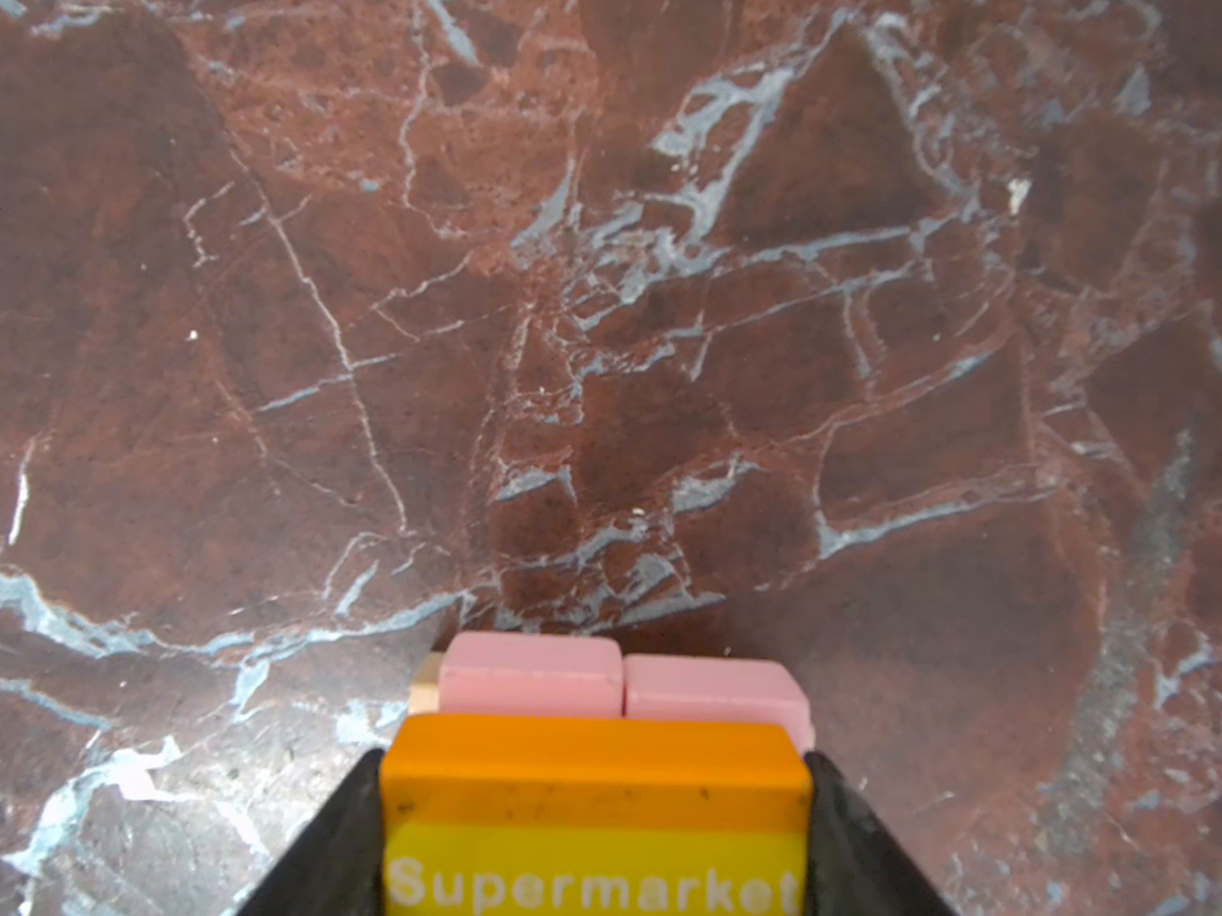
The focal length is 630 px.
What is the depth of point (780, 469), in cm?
12.8
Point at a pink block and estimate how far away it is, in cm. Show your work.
Location: (506, 674)
Endpoints: (440, 671), (624, 678)
Apparent size = √((624 - 440)² + (678 - 671)²) = 184 px
Physical size ≈ 2.9 cm
Distance = focal length · physical size / apparent size = 630 · 2.9 / 184 = 9.9 cm
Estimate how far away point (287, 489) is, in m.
0.13
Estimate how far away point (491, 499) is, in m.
0.13
